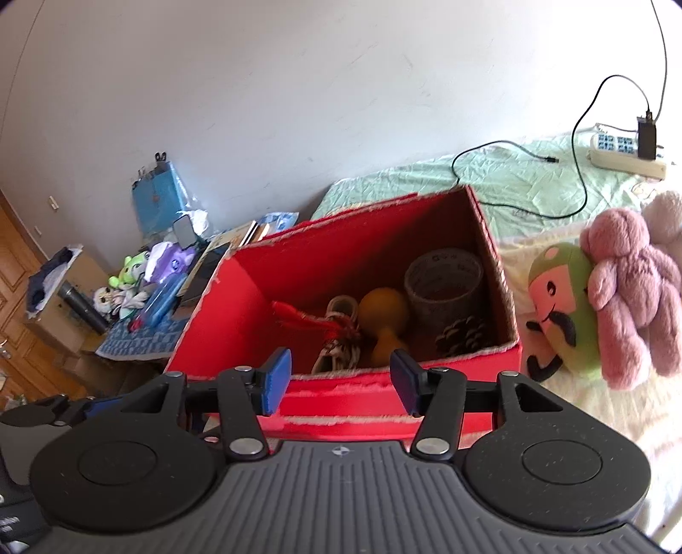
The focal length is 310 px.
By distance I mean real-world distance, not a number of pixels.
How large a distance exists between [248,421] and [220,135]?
2.674ft

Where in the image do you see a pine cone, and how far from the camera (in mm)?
(463, 337), 256 mm

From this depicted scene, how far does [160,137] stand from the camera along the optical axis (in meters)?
0.747

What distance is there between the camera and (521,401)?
0.249 feet

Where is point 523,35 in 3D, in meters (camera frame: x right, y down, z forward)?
(0.343, -0.459, 0.400)

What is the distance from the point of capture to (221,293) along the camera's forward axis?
351mm

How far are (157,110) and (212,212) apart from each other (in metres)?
0.362

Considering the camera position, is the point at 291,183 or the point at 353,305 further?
the point at 291,183

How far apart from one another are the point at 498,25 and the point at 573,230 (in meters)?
0.417

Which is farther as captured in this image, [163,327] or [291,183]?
[291,183]

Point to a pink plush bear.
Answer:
[631,286]

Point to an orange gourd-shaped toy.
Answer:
(384, 315)

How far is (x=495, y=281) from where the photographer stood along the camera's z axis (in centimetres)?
20.9

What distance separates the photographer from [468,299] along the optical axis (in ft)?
0.902

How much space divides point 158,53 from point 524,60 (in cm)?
85.2

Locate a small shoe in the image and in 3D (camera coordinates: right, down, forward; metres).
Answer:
[338,341], at (-0.005, 0.066, 0.317)

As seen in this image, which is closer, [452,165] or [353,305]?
[353,305]

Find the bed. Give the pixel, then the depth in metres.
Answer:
(511, 178), 0.478 metres

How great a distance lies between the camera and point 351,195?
0.657 meters

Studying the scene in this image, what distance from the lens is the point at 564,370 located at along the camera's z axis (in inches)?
9.12

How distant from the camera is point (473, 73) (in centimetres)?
49.2

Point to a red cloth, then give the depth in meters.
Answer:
(298, 317), 0.328 meters

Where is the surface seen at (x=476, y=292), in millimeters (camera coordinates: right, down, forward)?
(123, 15, 275)
